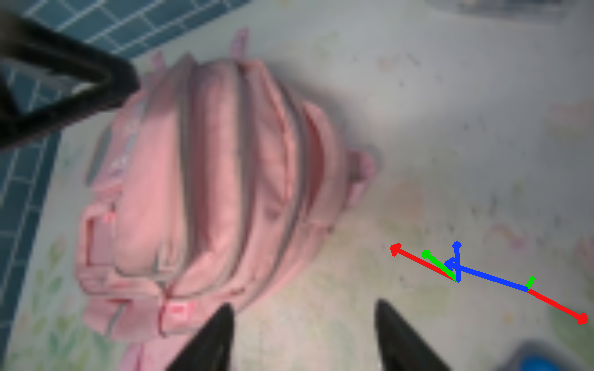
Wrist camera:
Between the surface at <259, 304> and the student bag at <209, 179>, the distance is 164 mm.
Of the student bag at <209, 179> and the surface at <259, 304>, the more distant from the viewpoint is the surface at <259, 304>.
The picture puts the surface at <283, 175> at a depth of 209 mm.
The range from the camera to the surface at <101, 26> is 478 mm.
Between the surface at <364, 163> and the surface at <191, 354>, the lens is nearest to the surface at <191, 354>.
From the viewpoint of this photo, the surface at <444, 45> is 266 mm away.
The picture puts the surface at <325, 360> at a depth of 232 mm.
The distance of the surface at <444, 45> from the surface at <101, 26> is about 696 mm.
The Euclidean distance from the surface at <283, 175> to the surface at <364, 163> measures 111 mm.
